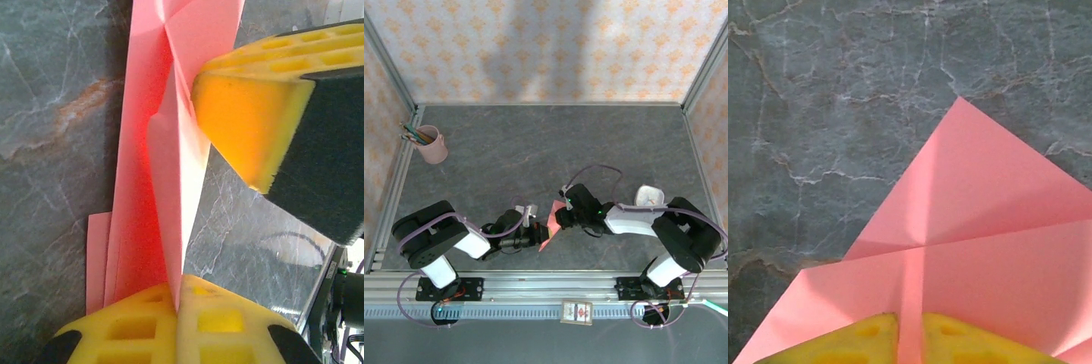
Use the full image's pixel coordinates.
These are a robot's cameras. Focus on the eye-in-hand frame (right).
Lining the jaws up with the paper located at (997, 254) requires a translation of twenty-one millimetres to the right and twenty-one millimetres up.
The paper located at (997, 254) appears at a camera distance of eighty-eight millimetres.
